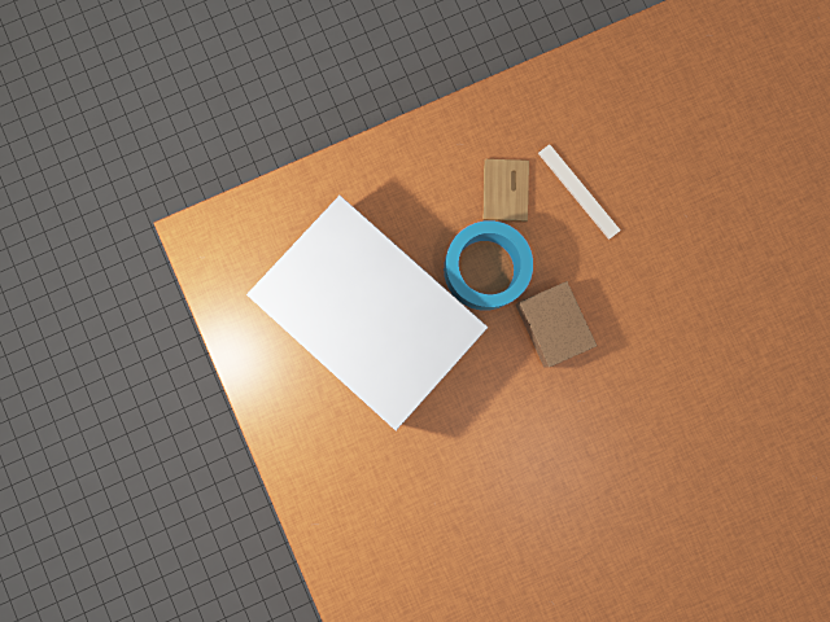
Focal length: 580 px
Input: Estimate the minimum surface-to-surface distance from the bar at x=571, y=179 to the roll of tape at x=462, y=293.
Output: 0.10 m.
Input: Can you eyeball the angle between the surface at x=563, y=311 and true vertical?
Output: 90 degrees.
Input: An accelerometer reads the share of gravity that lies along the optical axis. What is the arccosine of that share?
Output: 5 degrees.
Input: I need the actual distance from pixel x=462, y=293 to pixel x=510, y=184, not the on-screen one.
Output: 0.17 m.
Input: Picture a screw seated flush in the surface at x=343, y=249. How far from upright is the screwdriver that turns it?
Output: 0 degrees.
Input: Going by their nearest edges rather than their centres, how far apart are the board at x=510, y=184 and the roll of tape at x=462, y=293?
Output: 0.01 m.
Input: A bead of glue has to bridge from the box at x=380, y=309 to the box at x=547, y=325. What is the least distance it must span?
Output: 0.05 m.
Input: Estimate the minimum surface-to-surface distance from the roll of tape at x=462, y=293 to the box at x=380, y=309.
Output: 0.01 m.
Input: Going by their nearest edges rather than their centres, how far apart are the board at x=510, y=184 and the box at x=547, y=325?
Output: 0.09 m.
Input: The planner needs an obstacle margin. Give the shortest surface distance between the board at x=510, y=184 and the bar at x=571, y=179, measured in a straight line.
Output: 0.02 m.
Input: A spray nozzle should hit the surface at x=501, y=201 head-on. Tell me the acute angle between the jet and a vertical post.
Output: 0 degrees.
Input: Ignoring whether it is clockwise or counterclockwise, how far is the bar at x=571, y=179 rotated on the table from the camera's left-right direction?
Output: 52 degrees.
